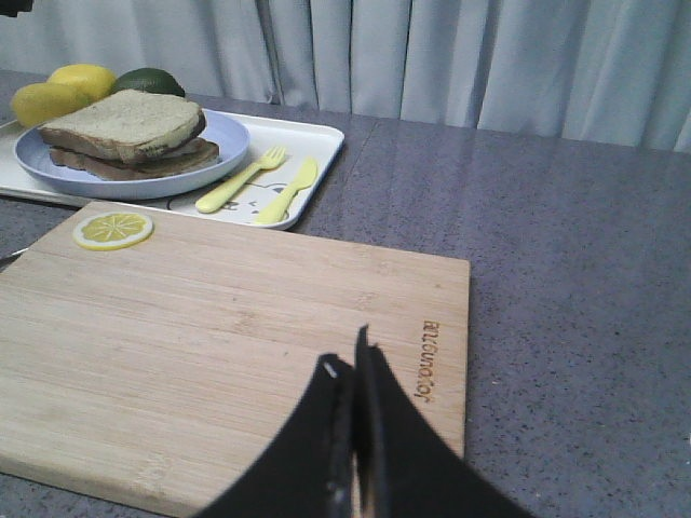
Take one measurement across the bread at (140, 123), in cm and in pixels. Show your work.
True size: about 12.0 cm
Opposite edges: (76, 151), (192, 101)
Size in the image = sqrt((192 - 76)^2 + (151 - 101)^2) = 126 px
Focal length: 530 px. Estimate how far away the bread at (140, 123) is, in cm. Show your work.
Depth = focal length * true size / size in the image = 530 * 12.0 / 126 = 50.5 cm
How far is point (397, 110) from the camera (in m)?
0.760
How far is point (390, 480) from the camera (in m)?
0.068
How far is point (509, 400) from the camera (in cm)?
32.3
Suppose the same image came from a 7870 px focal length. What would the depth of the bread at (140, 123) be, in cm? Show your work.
Depth = focal length * true size / size in the image = 7870 * 12.0 / 126 = 749.5 cm
